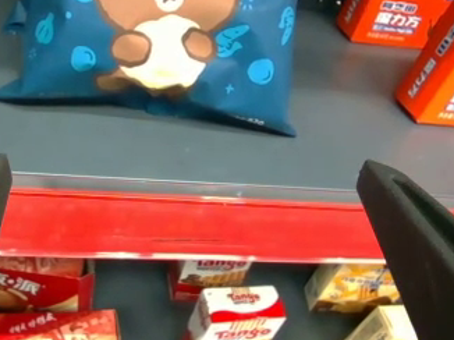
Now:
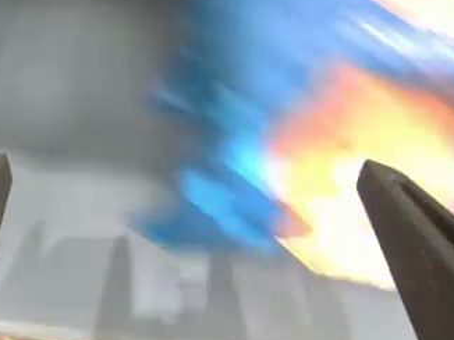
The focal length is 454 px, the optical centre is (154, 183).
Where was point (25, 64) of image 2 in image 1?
out of view
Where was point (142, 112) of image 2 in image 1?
[0, 27]
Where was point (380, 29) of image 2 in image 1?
out of view
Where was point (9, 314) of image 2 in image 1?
out of view
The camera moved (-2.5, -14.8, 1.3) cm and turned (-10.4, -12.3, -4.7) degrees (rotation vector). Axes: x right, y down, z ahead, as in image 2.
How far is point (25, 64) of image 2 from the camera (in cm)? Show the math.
Same point in image 1: out of view, so can't triangulate
Depth ≈ 36.9 cm
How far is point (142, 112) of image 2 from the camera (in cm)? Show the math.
Same point in image 1: (0, 27)
Lens distortion: small
Corrected for the turn = (0, 27) rotated by (10.4, 12.3, 4.7) degrees = (112, -71)
Disparity in y = -71 − 112 = -183 px
Pixels from centre = -71 − 183 = -254 px
Depth = (focal length × move down − pixels from centre × move ahead) ÷ disparity = (454 × (-14.8) − (-254) × 1.3) ÷ (-183) = (-6719.2 − (-330.2)) ÷ (-183) = -6389 ÷ (-183) = 34.9 cm
